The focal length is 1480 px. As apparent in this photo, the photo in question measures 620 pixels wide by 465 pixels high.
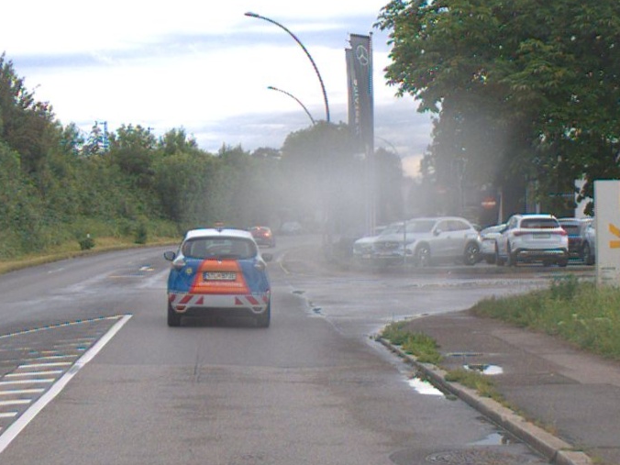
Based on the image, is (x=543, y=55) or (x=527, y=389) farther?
(x=543, y=55)

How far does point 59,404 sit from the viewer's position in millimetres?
12892

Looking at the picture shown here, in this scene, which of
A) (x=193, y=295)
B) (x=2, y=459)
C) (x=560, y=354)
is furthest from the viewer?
(x=193, y=295)

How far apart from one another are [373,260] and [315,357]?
3373 centimetres

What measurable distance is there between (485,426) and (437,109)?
1912 cm

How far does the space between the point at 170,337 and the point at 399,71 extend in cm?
805

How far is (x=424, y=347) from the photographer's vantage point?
18.2 m

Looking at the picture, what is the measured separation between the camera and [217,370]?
1651 centimetres

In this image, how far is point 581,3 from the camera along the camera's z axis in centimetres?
2573

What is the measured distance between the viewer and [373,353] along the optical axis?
1855 cm

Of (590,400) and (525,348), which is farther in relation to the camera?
(525,348)

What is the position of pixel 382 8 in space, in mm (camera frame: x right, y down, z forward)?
(1456, -4286, 29900)

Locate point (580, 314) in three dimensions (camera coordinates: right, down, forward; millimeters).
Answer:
(3580, 1028, 19842)

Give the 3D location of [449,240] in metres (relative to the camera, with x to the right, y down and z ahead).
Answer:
(4.83, 0.29, 51.61)

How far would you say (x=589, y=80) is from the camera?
26132 millimetres

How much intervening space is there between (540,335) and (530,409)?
25.8 feet

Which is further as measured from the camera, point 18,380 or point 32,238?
point 32,238

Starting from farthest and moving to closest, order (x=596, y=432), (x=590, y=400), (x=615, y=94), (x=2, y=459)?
1. (x=615, y=94)
2. (x=590, y=400)
3. (x=596, y=432)
4. (x=2, y=459)

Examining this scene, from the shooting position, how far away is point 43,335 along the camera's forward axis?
2157 cm

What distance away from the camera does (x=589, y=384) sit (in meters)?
13.9

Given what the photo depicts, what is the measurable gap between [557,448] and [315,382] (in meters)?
5.05

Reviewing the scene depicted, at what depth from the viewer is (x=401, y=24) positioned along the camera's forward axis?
29918 mm

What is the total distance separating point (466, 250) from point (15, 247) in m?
24.8
